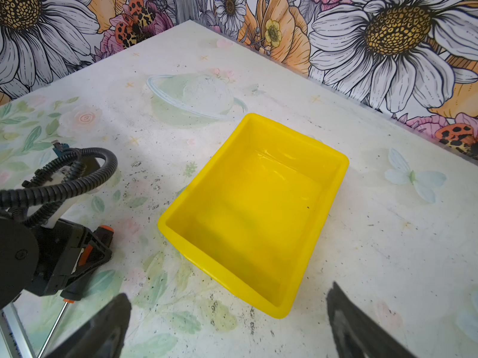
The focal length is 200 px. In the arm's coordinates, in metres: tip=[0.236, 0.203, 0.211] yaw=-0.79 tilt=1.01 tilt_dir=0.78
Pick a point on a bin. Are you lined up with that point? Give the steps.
Bin: at (254, 210)
Going straight down, the gripper lands at: (227, 312)
Error right in the image ≈ 0.046 m
Error up in the image ≈ 0.137 m
Image right, in the arm's axes = (cos(yaw), sin(yaw)) = (cos(-0.79), sin(-0.79)) = (0.704, -0.710)
Image up, in the arm's axes = (-sin(yaw), cos(yaw)) = (0.710, 0.704)
Move = error right × image right + error up × image up = 0.046 × (0.704, -0.710) + 0.137 × (0.710, 0.704) = (0.130, 0.064) m
New position = tip + move = (0.236, 0.203) + (0.130, 0.064) = (0.366, 0.267) m
Distance to move = √(0.130² + 0.064²) = 0.145 m
Lined up (within 0.02 m)? 0.145 ≥ 0.02, so no
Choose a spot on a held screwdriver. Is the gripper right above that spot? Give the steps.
Held screwdriver: at (103, 232)
Going straight down, the gripper lands at: (227, 312)
Error right in the image ≈ -0.189 m
Error up in the image ≈ 0.100 m
Image right, in the arm's axes = (cos(yaw), sin(yaw)) = (cos(-0.79), sin(-0.79)) = (0.704, -0.710)
Image up, in the arm's axes = (-sin(yaw), cos(yaw)) = (0.710, 0.704)
Move = error right × image right + error up × image up = -0.189 × (0.704, -0.710) + 0.100 × (0.710, 0.704) = (-0.062, 0.205) m
New position = tip + move = (0.236, 0.203) + (-0.062, 0.205) = (0.174, 0.408) m
Distance to move = √((-0.062)² + 0.205²) = 0.214 m
Lined up (within 0.02 m)? 0.214 ≥ 0.02, so no
